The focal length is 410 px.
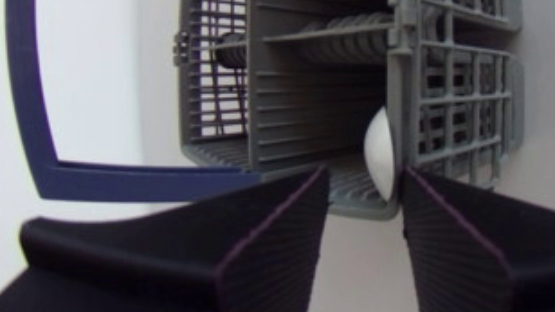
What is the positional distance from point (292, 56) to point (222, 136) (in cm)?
7.8

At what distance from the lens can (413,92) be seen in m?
0.10

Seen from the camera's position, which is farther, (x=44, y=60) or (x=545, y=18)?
(x=44, y=60)

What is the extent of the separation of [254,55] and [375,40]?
53mm

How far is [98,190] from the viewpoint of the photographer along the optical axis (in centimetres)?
12.3

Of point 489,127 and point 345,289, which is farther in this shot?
point 345,289

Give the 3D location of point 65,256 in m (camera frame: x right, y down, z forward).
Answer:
(-0.028, 0.014, 0.048)

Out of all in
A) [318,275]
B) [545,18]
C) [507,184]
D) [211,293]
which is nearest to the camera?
[211,293]

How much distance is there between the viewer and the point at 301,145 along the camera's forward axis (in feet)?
0.58

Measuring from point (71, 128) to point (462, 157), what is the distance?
62.0 cm

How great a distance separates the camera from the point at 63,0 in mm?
580

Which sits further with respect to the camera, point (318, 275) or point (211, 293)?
point (318, 275)

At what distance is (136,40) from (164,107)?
0.587 feet

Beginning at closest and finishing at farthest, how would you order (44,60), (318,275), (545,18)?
(545,18), (318,275), (44,60)

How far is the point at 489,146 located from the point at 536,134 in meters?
0.06

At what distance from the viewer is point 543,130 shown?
0.575 feet

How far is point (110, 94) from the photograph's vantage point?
642 millimetres

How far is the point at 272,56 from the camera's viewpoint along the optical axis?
6.53 inches

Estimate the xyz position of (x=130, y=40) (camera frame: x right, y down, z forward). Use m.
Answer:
(-0.260, -0.184, 0.656)

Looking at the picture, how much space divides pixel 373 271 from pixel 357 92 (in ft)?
0.50

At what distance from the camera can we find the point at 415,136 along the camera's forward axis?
108 millimetres

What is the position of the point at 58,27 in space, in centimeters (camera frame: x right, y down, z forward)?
(-36.9, -18.3, 58.0)

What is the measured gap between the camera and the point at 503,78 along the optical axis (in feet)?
0.48
